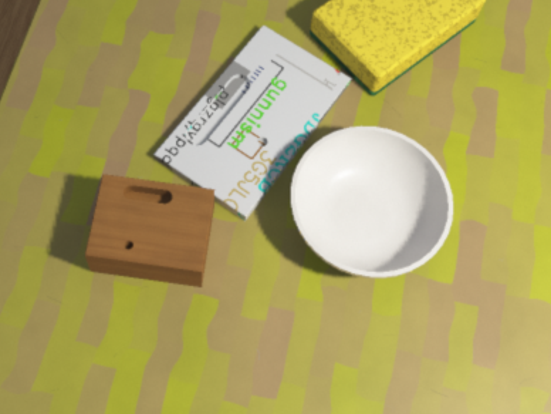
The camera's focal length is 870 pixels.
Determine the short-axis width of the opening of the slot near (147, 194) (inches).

0.4 inches

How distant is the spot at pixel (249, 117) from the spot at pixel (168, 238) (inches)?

4.7 inches

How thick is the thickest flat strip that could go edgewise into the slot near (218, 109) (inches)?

0.7 inches

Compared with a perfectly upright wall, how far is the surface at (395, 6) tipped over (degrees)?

90°

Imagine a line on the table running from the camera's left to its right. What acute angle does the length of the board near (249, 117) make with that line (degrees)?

56°

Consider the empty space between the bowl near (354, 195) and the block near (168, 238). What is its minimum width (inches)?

2.0 inches

